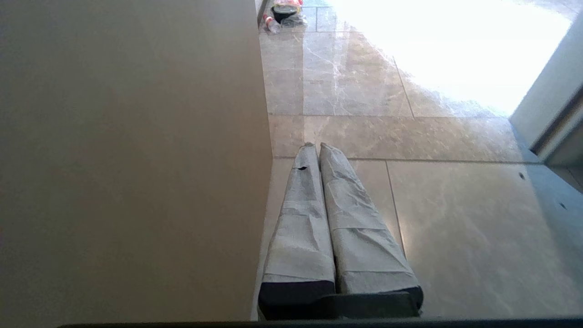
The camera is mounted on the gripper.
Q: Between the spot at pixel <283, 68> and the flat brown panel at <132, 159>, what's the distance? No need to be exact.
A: 138 cm
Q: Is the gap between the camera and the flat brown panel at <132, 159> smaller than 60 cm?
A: Yes
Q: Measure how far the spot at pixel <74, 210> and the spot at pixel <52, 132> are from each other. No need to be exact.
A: 5 cm
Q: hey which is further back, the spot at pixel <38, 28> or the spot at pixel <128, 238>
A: The spot at pixel <128, 238>
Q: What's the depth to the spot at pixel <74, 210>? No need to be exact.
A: 17 cm
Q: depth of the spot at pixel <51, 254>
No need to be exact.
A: 15 cm
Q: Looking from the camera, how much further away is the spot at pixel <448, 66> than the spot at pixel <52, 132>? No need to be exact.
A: 132 cm
